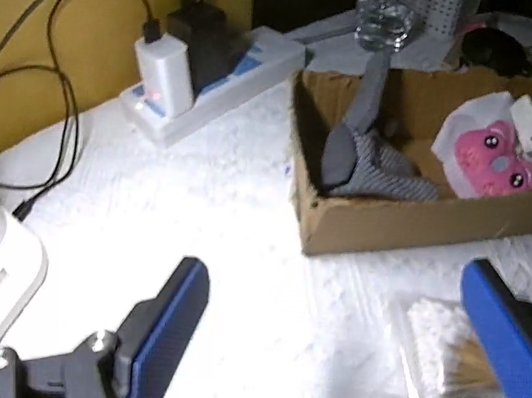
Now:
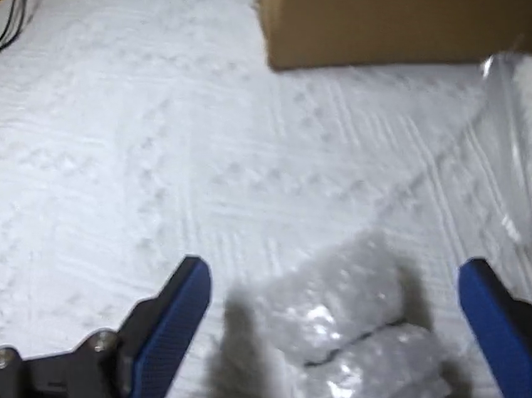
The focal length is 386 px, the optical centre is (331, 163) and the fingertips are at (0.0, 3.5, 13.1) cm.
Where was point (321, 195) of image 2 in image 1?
[344, 364]
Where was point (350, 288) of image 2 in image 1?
out of view
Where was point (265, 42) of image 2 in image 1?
[300, 232]
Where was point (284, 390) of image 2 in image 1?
out of view
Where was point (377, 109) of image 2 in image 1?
[387, 292]
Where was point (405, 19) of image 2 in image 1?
[413, 227]
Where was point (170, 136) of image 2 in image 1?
[223, 306]
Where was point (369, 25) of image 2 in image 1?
[384, 231]
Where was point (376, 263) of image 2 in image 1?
out of view
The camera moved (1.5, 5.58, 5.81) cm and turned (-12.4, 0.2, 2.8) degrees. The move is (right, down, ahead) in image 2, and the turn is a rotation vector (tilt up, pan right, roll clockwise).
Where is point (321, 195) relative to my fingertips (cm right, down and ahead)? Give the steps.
Match in image 1: (344, 364)
Lens distortion: too large to triangulate
Depth ≈ 16.2 cm
Right of the camera = (x - centre x) * depth / focal length = (321 - 331) * 16.2 / 386 = -0.4 cm
Down from the camera = (y - centre y) * depth / focal length = (195 - 163) * 16.2 / 386 = 1.3 cm
From the fingertips = (right, down, depth) - fingertips = (-0.4, 1.3, 16.2) - (0.0, 3.5, 13.1) = (-0.4, -2.2, 3.1) cm
Would the fingertips close on that exact spot? no
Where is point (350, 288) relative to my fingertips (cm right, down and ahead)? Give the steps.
Match in image 1: out of view, so can't triangulate
Depth ≈ 10.9 cm
Right of the camera ≈ 0.6 cm
Down from the camera ≈ 3.7 cm
From the fingertips = (right, down, depth) - fingertips = (0.6, 3.7, 10.9) - (0.0, 3.5, 13.1) = (0.6, 0.2, -2.2) cm
Would the fingertips close on that exact spot? yes
